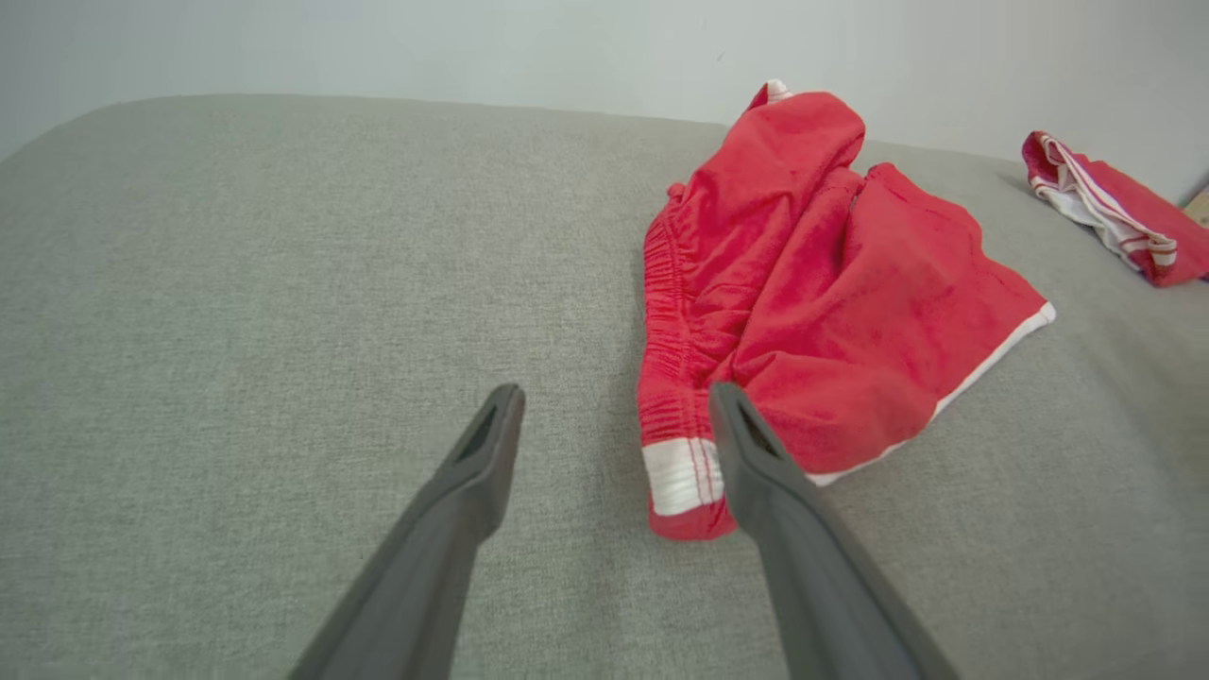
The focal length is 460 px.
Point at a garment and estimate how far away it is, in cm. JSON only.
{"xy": [833, 300], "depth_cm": 18.3}
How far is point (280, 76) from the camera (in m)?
0.555
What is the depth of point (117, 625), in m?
0.116
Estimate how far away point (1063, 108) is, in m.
0.780
